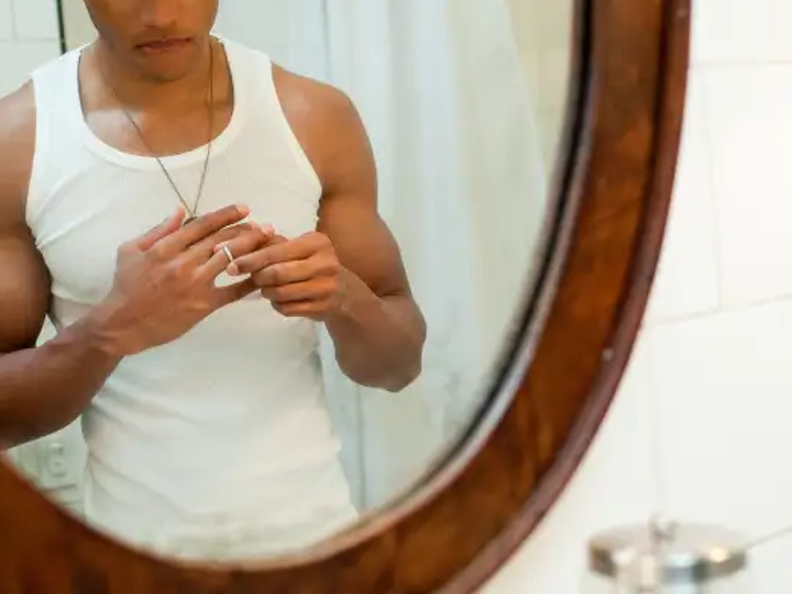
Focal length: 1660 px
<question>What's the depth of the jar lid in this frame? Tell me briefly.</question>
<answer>Depth: 99.5 cm.</answer>
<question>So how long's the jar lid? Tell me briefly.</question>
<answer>Approximately 9.3 cm.</answer>
